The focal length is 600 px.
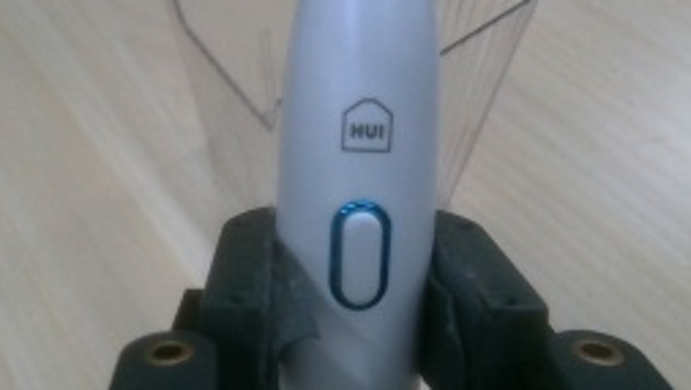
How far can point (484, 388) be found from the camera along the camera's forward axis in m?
0.08

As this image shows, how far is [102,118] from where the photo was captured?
0.999 ft

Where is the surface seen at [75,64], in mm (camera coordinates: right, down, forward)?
(-154, -75, 327)

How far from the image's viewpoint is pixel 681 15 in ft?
1.23

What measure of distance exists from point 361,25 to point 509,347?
1.81 inches

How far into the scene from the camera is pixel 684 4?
0.38m

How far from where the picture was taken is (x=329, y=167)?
0.274 ft

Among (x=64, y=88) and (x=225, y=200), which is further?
(x=64, y=88)

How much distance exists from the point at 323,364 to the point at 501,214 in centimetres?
20.9

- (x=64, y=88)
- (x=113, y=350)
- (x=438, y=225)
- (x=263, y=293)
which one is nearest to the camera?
(x=263, y=293)

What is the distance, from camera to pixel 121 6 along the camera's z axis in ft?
1.18

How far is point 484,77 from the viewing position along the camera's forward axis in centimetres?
20.6

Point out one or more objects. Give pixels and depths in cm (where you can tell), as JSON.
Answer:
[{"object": "clear plastic cup", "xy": [225, 47]}, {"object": "toothbrush", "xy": [361, 200], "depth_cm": 8.4}]

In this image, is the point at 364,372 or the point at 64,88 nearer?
the point at 364,372

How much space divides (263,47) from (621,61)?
0.667 ft

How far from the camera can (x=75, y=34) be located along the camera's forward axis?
1.124 ft

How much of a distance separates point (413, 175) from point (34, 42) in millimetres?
329

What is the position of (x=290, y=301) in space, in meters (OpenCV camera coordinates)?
(-0.008, 0.016, 0.087)
